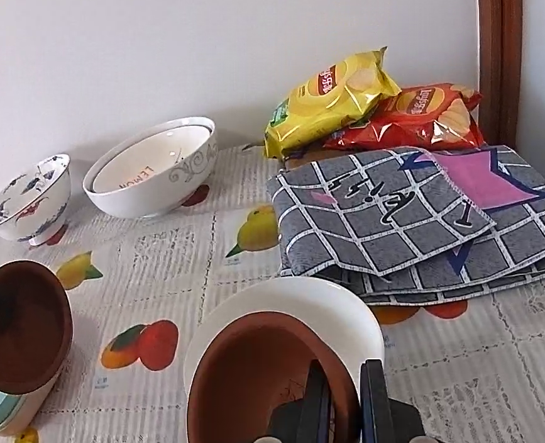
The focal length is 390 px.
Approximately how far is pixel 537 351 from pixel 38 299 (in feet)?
1.09

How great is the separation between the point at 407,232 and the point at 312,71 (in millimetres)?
353

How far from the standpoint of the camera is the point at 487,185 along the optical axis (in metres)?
0.32

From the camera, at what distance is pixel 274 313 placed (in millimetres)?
123

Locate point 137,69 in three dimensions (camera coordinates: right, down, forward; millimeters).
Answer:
(-218, -240, 553)

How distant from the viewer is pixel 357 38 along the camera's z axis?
538mm

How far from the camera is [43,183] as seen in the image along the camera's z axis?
0.60 meters

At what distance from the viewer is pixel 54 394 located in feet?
1.00

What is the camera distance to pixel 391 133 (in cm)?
43.9

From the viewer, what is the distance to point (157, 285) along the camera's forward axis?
38.6 cm

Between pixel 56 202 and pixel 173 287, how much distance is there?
11.26 inches

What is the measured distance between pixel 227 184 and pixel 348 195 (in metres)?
0.20

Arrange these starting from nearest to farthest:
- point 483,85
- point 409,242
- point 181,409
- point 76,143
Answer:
point 181,409 < point 409,242 < point 483,85 < point 76,143

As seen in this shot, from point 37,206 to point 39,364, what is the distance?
0.40m

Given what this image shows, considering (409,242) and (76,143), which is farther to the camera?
(76,143)

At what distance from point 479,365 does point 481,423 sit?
0.04m

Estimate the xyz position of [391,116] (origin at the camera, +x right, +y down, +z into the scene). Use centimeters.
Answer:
(13.9, -13.1, 44.3)

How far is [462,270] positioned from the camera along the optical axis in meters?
0.28

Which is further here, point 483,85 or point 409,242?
point 483,85

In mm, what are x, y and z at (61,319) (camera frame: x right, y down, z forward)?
(-113, 46, 178)

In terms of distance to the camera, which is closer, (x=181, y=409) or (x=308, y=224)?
(x=181, y=409)

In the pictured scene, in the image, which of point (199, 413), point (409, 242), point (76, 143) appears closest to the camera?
point (199, 413)

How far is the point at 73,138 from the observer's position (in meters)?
0.60
